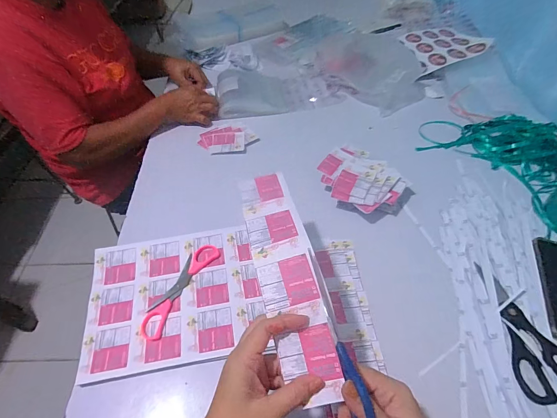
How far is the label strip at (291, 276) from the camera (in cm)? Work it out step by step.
Edge pixels: (264, 174), (321, 405)
True span ≈ 27.7 cm
Apparent span = √((321 − 264)² + (405 − 174)²) = 238 px
Focal length ≈ 310 px
Distance = focal length × true span / apparent span = 310 × 27.7 / 238 = 36.1 cm
